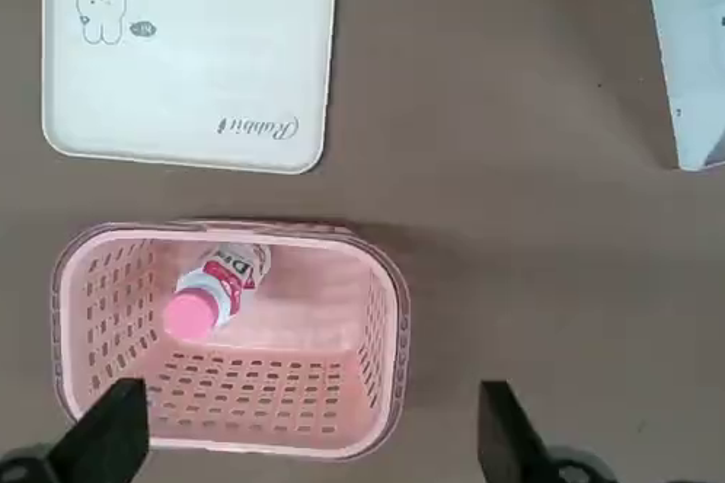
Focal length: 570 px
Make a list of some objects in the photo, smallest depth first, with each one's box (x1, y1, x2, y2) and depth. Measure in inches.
- white bottle pink cap: [163, 288, 218, 342]; 17.2 in
- pink plastic basket: [52, 221, 409, 460]; 24.9 in

